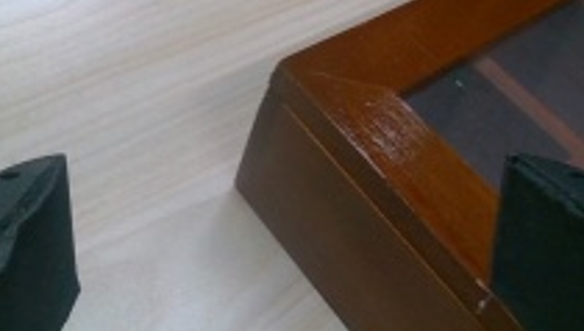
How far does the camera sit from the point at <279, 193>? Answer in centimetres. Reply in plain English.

The range from the camera to the point at <279, 193> is 18.4 centimetres.

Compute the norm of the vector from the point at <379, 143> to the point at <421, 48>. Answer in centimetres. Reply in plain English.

distance from the point at <379, 143> to the point at <421, 48> is roughly 3.7 centimetres

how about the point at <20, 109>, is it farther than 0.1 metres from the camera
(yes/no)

Yes.

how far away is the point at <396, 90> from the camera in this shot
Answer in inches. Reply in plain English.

Measured from the camera, the point at <396, 90> is 6.6 inches away.

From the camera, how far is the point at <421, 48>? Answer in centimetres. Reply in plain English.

From where the picture was taken, the point at <421, 48> is about 17.6 centimetres away.

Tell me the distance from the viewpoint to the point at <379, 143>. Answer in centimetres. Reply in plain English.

The depth of the point at <379, 143> is 15.6 centimetres.

